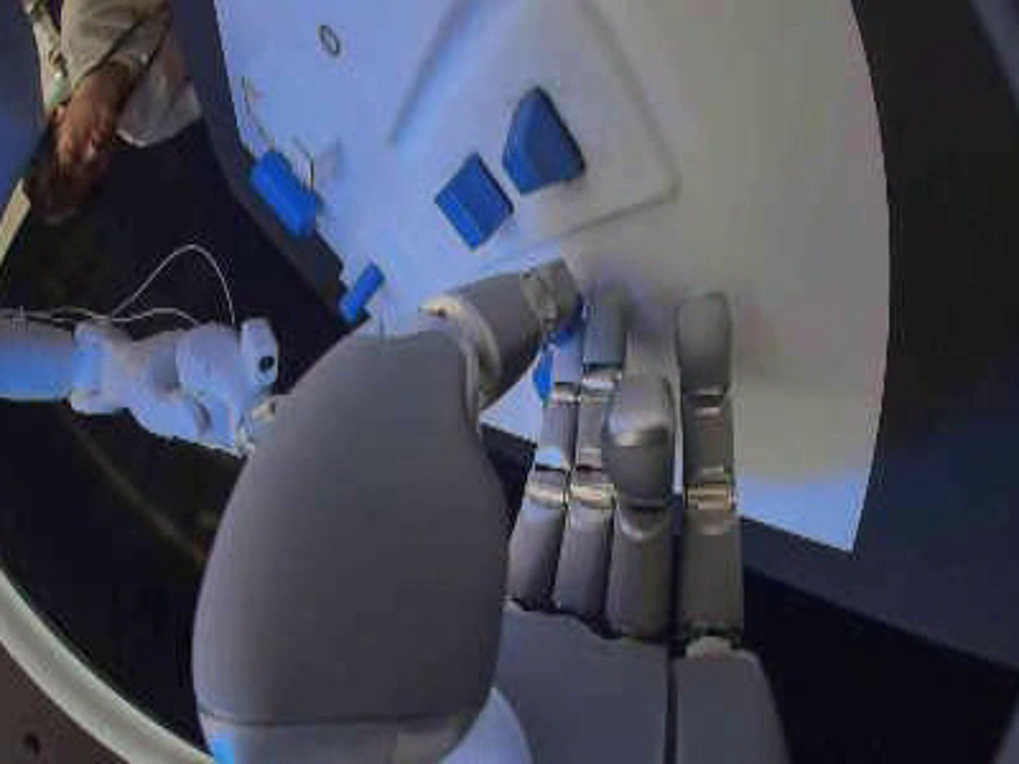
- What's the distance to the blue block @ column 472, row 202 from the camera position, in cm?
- 10.5 centimetres
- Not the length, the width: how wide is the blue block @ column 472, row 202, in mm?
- 20 millimetres
